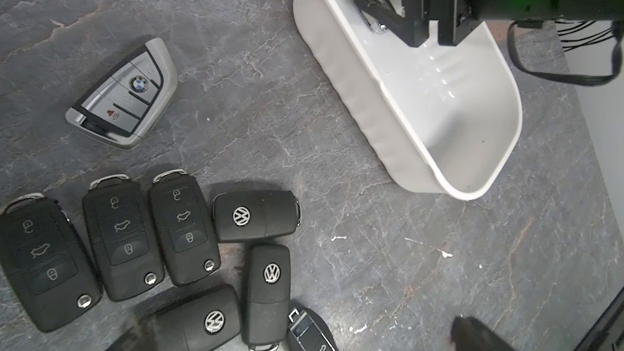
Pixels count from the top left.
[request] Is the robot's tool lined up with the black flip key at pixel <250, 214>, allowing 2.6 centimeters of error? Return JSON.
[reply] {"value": false}
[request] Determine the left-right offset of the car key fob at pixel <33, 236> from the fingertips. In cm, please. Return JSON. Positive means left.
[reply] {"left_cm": 14.4}
